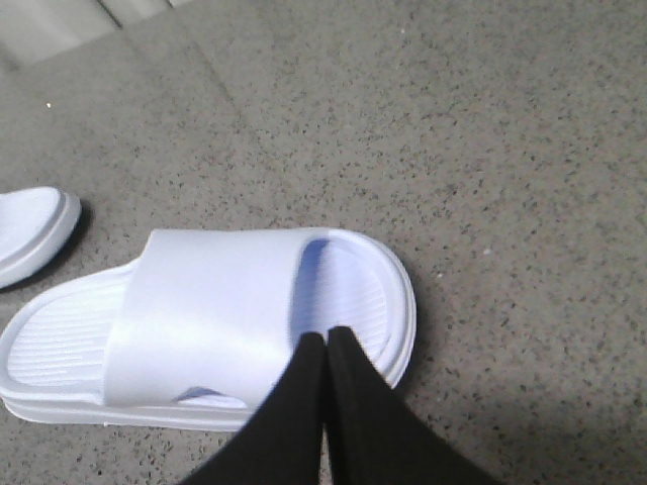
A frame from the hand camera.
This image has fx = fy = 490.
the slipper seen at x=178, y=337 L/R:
Left.
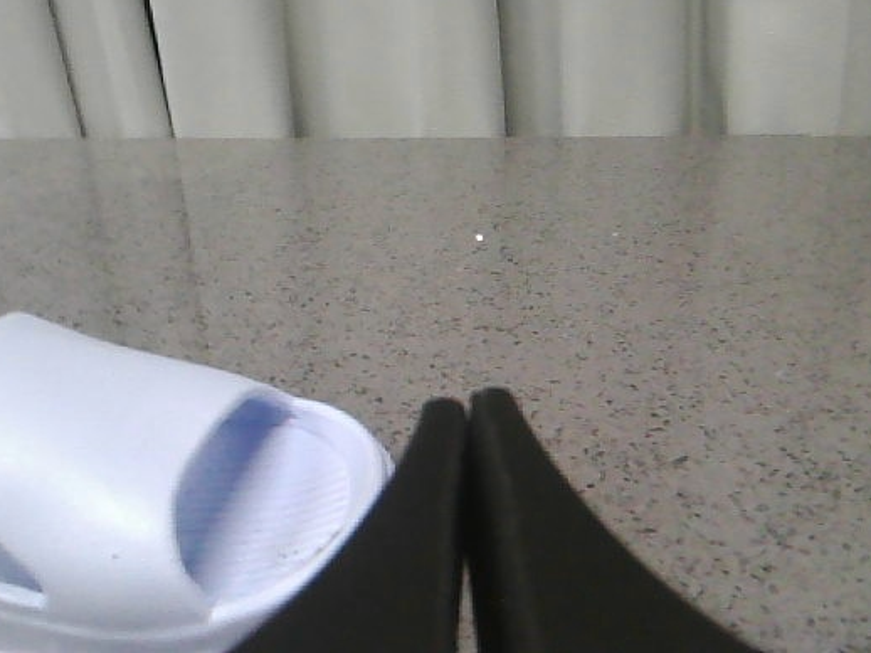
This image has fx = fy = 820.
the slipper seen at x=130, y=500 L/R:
Left.
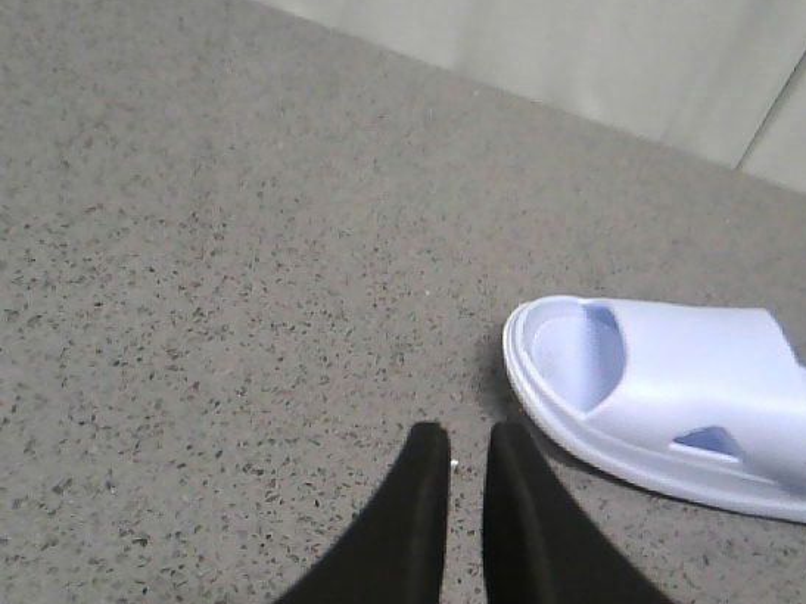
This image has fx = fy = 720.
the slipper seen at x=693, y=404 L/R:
Right.
